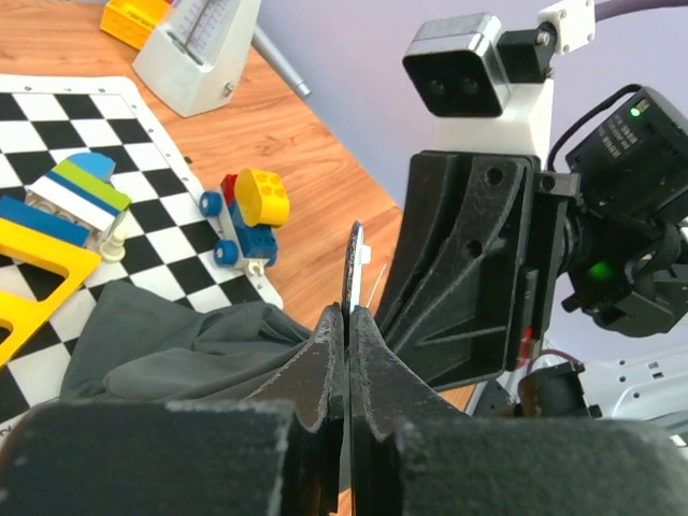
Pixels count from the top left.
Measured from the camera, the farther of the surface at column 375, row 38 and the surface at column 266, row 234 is the surface at column 375, row 38.
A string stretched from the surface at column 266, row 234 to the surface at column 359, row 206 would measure 0.251 m.
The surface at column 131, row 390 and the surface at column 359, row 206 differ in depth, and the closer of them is the surface at column 131, row 390.
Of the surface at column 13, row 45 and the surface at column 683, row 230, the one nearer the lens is the surface at column 683, row 230.
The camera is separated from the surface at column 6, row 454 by 0.032 m.
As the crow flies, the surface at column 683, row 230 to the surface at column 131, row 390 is 0.402 m.
